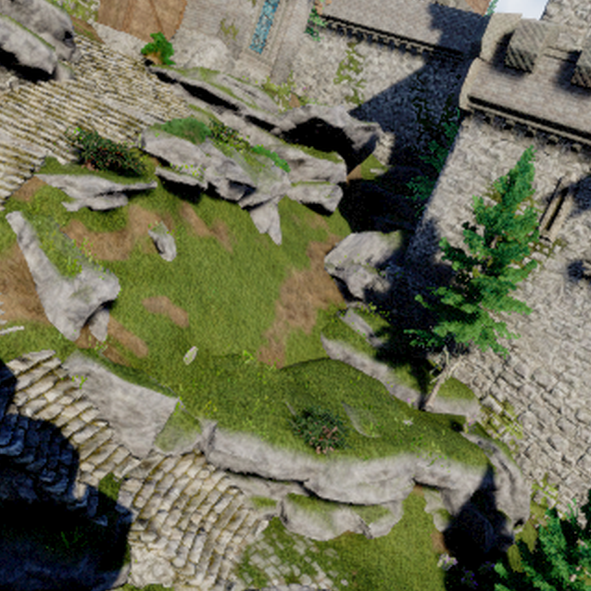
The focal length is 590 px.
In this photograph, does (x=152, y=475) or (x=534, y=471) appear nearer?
(x=152, y=475)

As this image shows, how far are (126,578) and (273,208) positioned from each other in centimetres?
1720

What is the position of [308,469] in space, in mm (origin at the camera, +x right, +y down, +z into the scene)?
(461, 5477, 18515)

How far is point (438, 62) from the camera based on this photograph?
41220 millimetres

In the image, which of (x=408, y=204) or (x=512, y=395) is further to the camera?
(x=408, y=204)

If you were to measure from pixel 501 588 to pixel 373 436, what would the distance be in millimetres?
5853

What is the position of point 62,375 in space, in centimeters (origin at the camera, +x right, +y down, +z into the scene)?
(-612, 213, 1617)

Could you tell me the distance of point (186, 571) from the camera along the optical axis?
1499cm

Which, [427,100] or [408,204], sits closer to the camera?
[408,204]

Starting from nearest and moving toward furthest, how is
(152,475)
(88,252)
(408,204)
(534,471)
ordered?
(152,475), (88,252), (534,471), (408,204)

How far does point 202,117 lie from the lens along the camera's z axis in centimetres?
3058

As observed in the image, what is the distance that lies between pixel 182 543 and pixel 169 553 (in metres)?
0.72

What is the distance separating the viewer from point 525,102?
24.4m

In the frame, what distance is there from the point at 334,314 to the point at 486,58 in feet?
42.6

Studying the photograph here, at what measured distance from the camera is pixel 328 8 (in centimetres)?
4621

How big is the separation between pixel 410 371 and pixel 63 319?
13916 mm

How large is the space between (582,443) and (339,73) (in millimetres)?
33794

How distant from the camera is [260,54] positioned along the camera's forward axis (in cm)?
3399

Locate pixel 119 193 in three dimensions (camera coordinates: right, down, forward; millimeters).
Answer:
(-5795, -3385, 20352)

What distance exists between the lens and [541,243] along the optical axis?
79.6 ft

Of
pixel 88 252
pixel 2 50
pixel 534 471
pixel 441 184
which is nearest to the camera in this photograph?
pixel 88 252

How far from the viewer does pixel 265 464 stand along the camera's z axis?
707 inches

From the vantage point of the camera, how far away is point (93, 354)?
56.1 feet
